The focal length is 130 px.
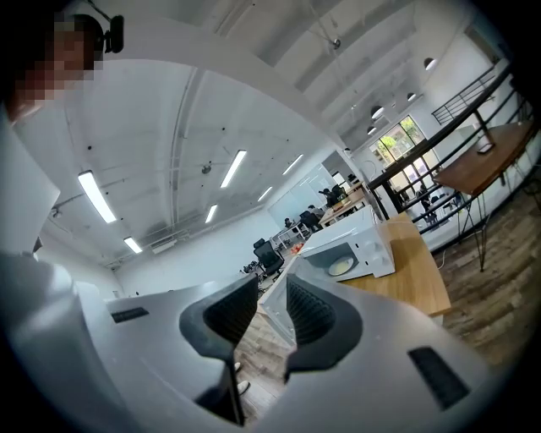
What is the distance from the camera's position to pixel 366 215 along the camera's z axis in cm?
52.6

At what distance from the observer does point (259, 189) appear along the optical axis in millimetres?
6309

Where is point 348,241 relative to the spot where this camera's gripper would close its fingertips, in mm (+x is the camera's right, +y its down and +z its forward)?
(354, 70, 404)

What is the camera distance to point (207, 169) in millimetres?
2230

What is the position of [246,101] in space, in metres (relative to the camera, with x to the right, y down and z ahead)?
(-0.517, -2.373, 2.131)

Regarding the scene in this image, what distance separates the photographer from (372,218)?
45.6 cm

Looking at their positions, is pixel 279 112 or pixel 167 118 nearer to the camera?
pixel 167 118

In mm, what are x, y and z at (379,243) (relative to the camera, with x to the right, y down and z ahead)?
(418, 116, 398)

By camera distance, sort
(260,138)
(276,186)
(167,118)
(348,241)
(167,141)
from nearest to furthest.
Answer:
(348,241)
(167,118)
(167,141)
(260,138)
(276,186)

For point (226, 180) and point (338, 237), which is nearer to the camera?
point (338, 237)

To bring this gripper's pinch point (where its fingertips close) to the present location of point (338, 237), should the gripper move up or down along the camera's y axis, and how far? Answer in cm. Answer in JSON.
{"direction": "down", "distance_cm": 5.6}

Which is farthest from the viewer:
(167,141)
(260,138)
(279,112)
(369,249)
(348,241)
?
(260,138)

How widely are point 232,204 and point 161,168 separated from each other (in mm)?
3973

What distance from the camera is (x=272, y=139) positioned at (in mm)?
3888

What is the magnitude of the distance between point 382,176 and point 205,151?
3401 mm

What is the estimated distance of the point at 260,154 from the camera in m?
4.240

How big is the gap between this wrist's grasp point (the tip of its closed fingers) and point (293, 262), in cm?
59.0

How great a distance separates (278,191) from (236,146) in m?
3.378

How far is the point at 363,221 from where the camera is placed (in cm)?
49.2

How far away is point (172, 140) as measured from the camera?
175.2cm

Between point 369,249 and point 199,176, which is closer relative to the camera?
point 369,249

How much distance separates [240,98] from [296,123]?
231.2 cm

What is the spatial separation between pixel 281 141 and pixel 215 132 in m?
2.542

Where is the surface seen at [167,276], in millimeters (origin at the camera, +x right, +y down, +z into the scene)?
(-3660, 2210, 3514)

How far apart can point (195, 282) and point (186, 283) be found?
0.345 m

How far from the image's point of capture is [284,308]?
45.2 cm

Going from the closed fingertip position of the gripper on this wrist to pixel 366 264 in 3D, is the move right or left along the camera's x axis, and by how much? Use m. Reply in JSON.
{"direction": "right", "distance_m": 0.448}
